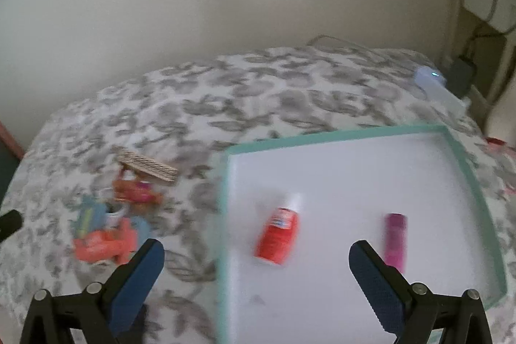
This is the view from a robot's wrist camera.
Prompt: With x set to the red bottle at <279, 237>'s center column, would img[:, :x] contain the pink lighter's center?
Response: No

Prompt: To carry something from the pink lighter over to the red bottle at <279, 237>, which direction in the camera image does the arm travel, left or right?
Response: Left

